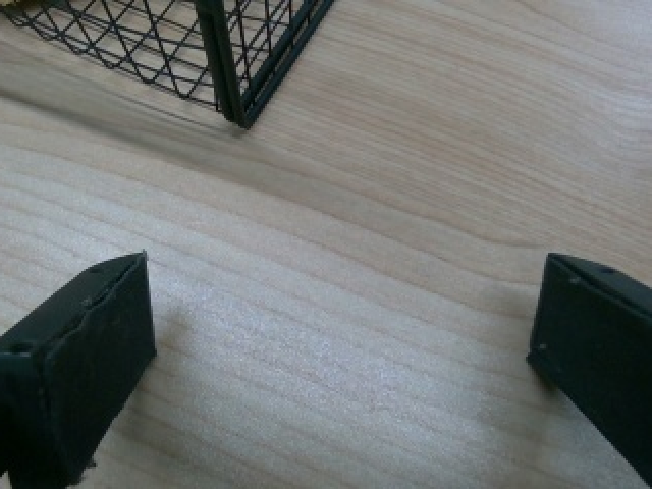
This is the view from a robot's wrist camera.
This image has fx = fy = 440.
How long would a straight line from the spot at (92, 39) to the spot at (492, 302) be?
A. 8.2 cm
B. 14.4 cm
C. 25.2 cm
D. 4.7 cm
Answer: B
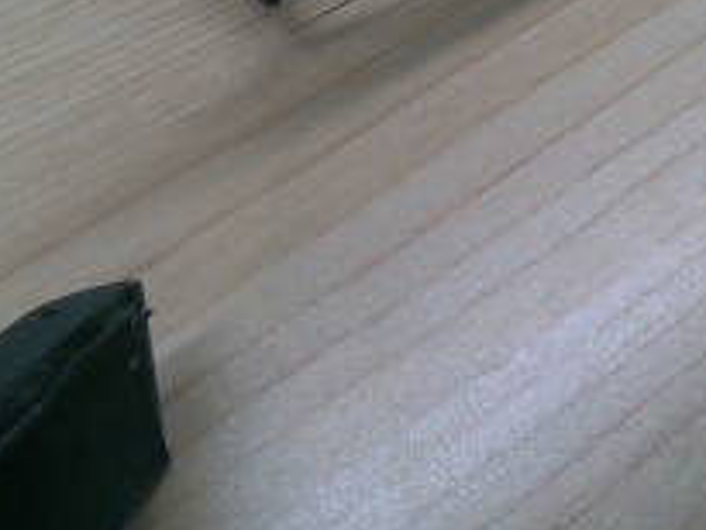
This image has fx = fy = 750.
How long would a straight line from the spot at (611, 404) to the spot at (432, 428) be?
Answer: 2.3 cm.
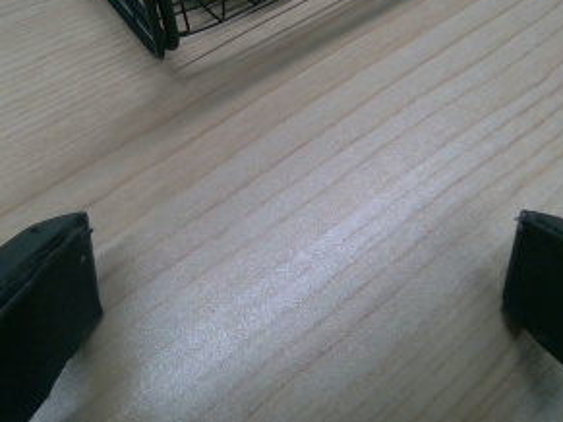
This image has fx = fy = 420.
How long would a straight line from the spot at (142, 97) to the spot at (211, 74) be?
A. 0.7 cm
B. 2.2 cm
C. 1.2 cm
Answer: B
